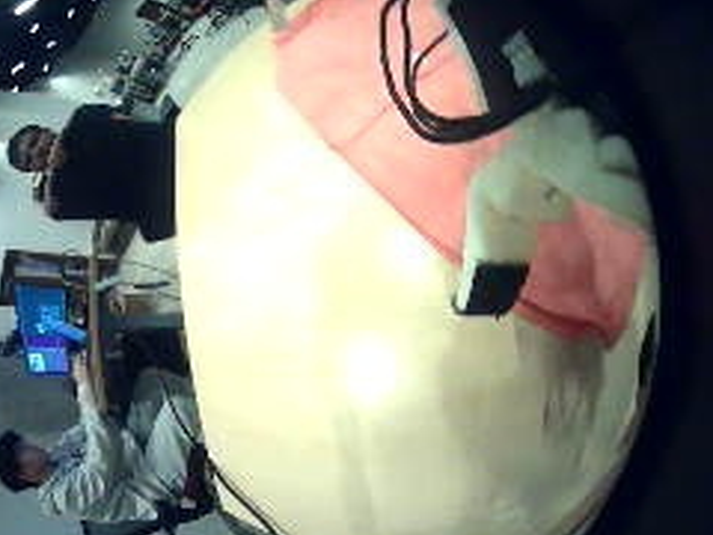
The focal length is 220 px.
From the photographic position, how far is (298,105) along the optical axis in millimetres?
196

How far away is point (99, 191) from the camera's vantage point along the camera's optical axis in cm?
41.8

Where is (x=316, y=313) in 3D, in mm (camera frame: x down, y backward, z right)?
(35, -167, -29)

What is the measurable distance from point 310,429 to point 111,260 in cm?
457.1

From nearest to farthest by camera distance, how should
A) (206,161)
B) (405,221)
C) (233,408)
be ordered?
(405,221) < (233,408) < (206,161)

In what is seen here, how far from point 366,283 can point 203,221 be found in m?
0.229

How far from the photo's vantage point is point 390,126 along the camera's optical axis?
157mm

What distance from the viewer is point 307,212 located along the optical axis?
0.183 meters

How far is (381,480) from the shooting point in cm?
12.6

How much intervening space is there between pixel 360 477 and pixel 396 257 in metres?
0.163

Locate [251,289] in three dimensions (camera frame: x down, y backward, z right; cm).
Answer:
(2.0, -19.3, -9.8)

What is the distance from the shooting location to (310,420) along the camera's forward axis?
15.2 cm

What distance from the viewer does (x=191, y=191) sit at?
0.872ft

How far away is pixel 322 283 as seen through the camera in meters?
0.169

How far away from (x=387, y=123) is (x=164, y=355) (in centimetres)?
190.4

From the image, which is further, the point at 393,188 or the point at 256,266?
the point at 256,266

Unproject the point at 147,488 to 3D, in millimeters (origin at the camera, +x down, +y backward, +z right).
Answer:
(876, -312, -692)

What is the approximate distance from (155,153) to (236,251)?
780 mm

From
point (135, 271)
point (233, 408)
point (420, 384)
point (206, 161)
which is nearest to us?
point (420, 384)

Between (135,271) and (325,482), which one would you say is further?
(135,271)

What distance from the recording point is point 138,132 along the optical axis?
44.5 centimetres

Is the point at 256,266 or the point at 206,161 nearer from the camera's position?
the point at 256,266
